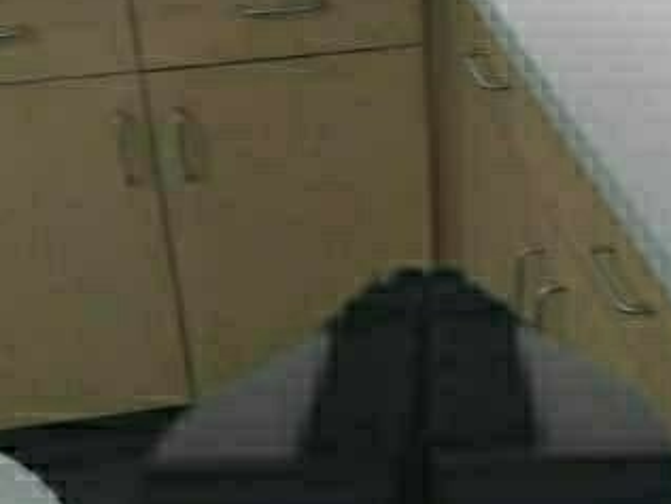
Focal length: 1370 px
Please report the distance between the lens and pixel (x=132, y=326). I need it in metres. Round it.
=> 1.83 metres
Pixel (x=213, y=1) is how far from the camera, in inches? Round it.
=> 63 inches
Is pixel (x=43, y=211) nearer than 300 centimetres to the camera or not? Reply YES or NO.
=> YES
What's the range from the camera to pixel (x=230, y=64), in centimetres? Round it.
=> 165 centimetres
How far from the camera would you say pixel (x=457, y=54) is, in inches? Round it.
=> 60 inches
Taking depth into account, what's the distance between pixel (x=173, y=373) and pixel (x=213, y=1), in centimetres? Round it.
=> 53 centimetres
